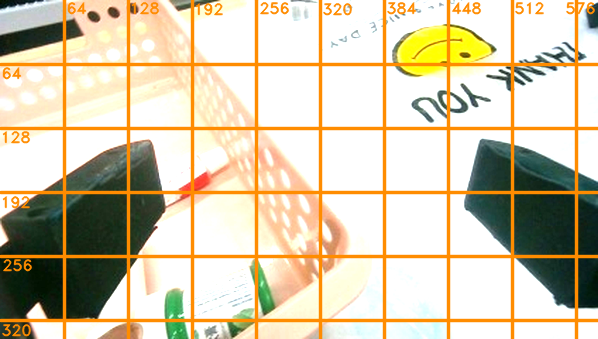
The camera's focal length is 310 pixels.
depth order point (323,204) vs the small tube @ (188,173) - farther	The small tube @ (188,173)
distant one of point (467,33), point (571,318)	Point (467,33)
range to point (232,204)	0.206 meters
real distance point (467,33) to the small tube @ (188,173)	0.342 meters
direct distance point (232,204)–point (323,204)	0.111 meters
